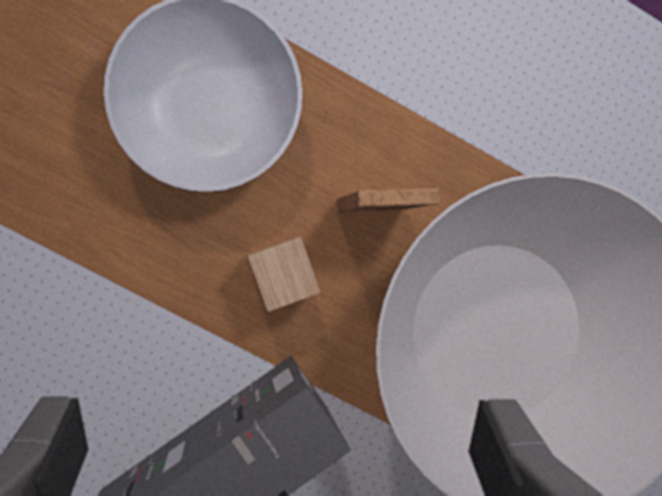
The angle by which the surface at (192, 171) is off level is 48 degrees.
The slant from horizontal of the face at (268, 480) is 0 degrees.
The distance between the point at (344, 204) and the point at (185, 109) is 15 cm.
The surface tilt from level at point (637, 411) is 59 degrees.
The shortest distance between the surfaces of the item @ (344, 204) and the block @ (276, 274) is 4 cm.
